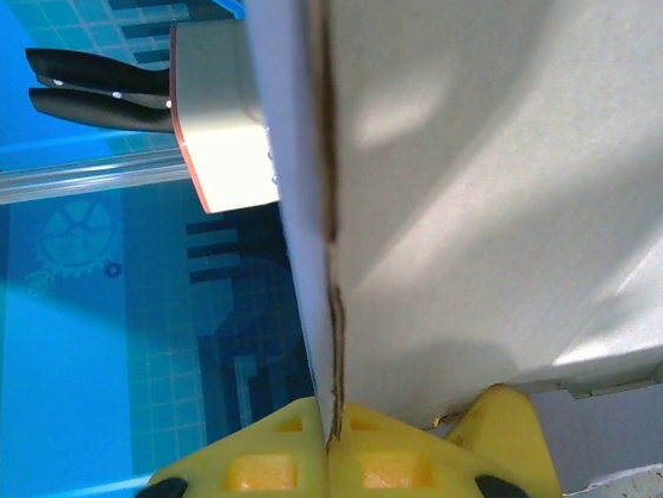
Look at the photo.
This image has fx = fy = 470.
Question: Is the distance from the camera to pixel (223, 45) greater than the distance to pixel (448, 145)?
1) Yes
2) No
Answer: 1

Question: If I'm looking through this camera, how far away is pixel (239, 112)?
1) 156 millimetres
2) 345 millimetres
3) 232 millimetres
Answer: 2

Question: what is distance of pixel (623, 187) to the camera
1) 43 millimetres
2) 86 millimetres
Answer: 2

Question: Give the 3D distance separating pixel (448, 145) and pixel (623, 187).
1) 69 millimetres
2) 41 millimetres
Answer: 2

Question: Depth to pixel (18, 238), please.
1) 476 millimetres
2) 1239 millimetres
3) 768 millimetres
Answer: 3

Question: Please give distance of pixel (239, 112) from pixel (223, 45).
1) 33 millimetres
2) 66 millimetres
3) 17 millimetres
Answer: 2

